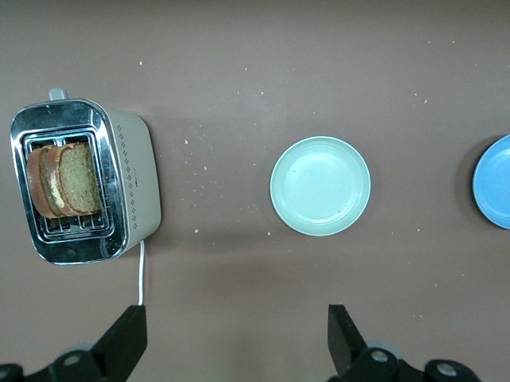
Question: If the end effector should aim straight at the toaster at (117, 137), what in-plane move is needed (centimeters)?
Answer: left 20.3 centimeters; up 12.2 centimeters

Question: How much space is there between your fingertips and the slice at (69, 167) (centimeters)?
Answer: 38.1 centimeters

Question: Would the toaster remain out ahead of the end effector after it moves 40 centimeters forward?
Answer: no

